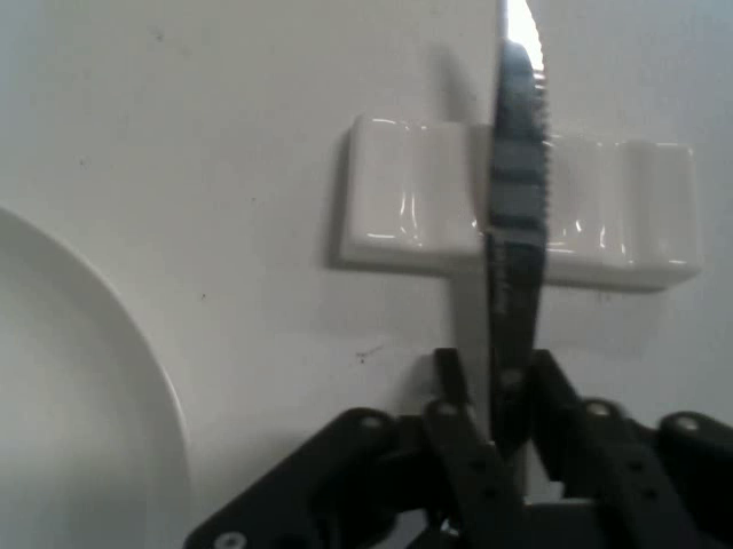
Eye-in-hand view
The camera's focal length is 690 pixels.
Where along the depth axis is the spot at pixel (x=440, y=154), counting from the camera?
Around 194 millimetres.
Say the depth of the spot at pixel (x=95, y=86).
Around 206 millimetres.
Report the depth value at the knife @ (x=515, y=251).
Around 176 millimetres.
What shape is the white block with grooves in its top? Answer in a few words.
A long rectangle with rounded corners.
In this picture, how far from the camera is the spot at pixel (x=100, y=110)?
Around 205 millimetres.
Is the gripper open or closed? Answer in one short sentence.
The gripper is closed on the item it is holding.
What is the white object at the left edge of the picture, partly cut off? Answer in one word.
Plate
